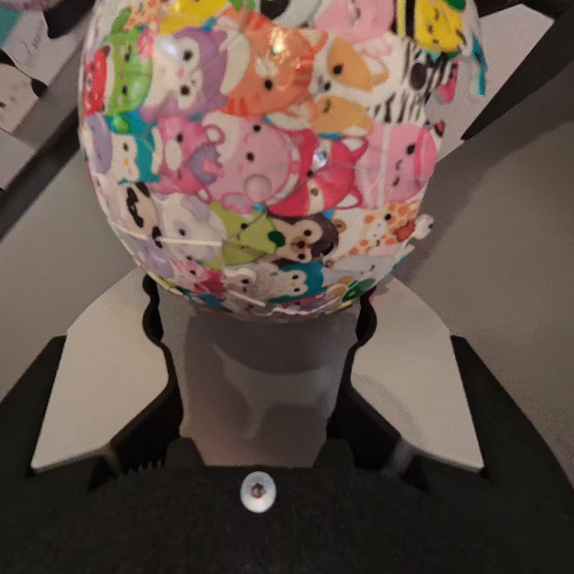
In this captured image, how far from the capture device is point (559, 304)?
0.673 feet

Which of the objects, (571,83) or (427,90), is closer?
(427,90)

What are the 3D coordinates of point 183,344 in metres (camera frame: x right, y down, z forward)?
(-0.072, 0.039, 0.199)

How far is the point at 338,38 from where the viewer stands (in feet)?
0.167

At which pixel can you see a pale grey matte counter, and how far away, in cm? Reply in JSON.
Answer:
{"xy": [522, 238], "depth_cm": 20.7}

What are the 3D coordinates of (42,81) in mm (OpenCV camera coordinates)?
(-176, -147, 198)

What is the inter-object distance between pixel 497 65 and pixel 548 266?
14.5cm

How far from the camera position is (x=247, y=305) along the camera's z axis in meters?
0.083

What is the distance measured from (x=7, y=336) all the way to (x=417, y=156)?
0.269m

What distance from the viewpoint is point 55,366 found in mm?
71

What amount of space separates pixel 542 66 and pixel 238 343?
0.190 meters

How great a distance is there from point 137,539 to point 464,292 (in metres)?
0.215

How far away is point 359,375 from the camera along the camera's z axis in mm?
76

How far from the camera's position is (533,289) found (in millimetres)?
205

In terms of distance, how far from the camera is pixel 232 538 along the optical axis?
0.043m

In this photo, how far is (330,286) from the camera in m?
0.078

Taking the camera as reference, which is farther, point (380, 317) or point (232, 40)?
point (380, 317)

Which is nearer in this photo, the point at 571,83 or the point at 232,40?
the point at 232,40
